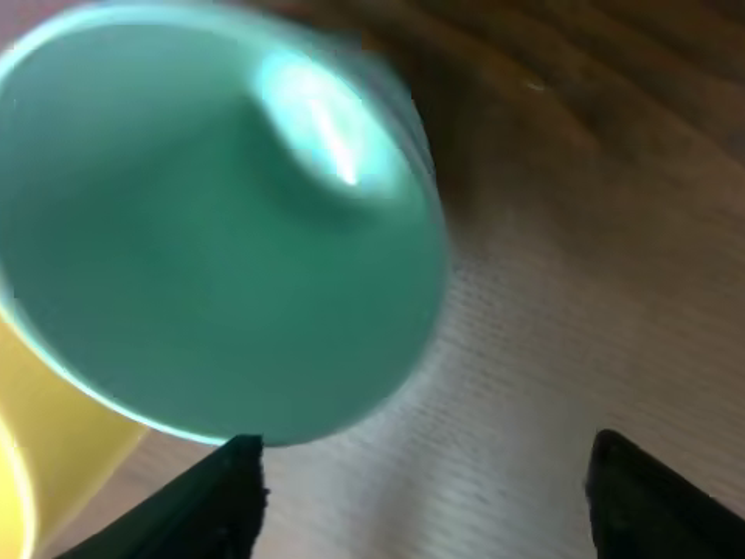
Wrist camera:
How far am I from the yellow cup, measured at the fingertips? Report lengths in inches. Answer in JSON. Answer: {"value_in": 3.0}
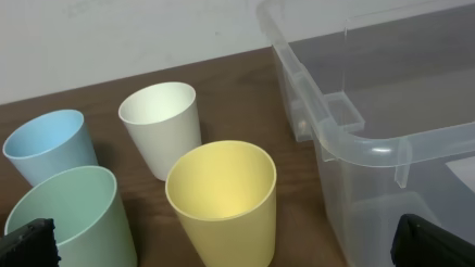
How far am I from the yellow cup at (221, 179), measured at the fingertips? Report lengths in inches. Answer in JSON. Answer: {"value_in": 7.4}
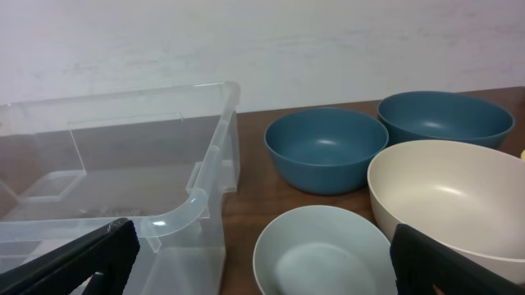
How far am I from the blue bowl at (325, 142), measured at the fingertips? Report lengths in inches. Answer in JSON. Answer: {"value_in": 14.6}
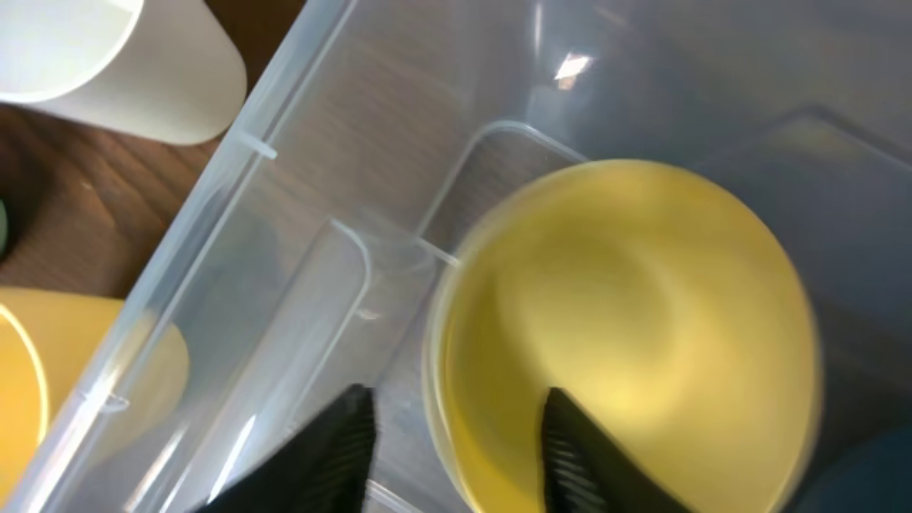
How far am I from the yellow round dish at (622, 298), measured at the fingertips? Report lengths in inches. Answer in JSON. Answer: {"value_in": 3.9}
